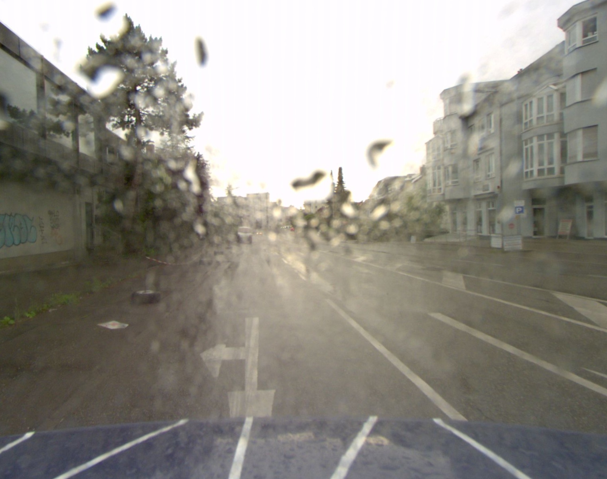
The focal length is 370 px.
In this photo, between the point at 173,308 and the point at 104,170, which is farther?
the point at 104,170

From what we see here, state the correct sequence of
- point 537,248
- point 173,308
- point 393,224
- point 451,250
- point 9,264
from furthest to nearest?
point 393,224
point 451,250
point 537,248
point 9,264
point 173,308

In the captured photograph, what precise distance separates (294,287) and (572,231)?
20.9 metres

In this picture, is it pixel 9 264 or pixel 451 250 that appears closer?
pixel 9 264

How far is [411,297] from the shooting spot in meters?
8.81

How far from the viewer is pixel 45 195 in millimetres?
13289

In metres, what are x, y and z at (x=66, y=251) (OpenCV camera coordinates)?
(-10.57, 0.54, 14.91)

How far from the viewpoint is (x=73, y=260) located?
15.5 meters

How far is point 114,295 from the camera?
917 centimetres

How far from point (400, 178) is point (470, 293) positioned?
71.9 meters

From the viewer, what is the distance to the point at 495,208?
27430mm

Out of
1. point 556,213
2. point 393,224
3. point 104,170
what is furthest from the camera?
point 393,224

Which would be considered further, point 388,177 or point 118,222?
point 388,177

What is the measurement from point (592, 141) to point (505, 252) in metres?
7.26

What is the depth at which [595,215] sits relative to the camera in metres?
22.6

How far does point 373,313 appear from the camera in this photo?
24.1ft

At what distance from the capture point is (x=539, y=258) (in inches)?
668

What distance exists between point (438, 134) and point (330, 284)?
28.2 meters

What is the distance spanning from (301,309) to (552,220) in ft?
77.4

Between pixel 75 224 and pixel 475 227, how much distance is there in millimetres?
28008

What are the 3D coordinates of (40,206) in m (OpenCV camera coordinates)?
(-10.33, -1.27, 12.96)

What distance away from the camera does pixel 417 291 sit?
31.8 ft

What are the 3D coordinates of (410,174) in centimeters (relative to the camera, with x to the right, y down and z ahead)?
(1961, -1243, 7323)
